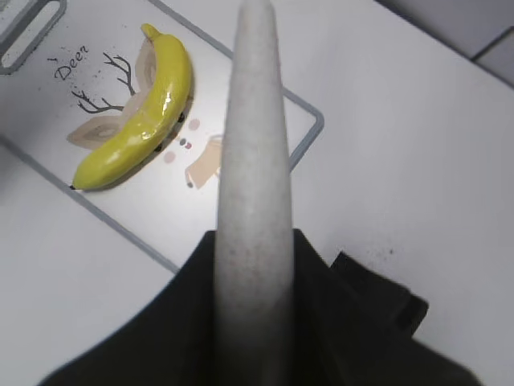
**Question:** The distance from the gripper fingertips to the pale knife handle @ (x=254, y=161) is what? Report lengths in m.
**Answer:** roughly 0.043 m

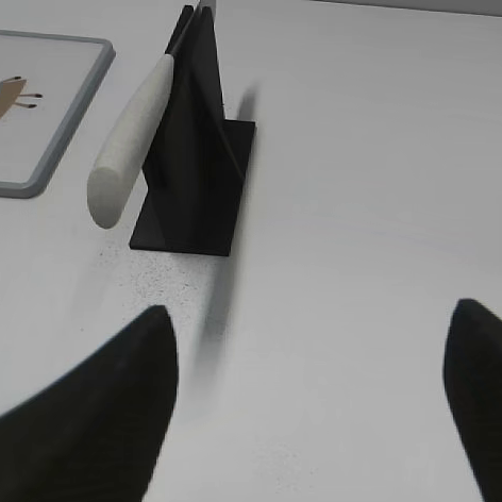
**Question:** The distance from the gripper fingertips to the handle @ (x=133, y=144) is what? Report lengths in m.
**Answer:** roughly 0.201 m

